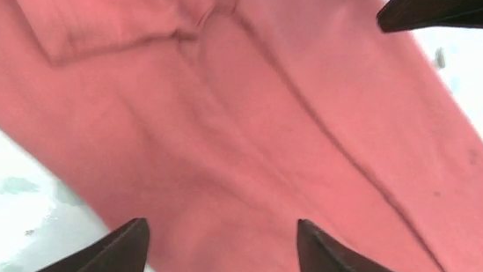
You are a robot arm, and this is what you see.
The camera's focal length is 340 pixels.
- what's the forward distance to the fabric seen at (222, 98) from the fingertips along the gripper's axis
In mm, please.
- 101 mm
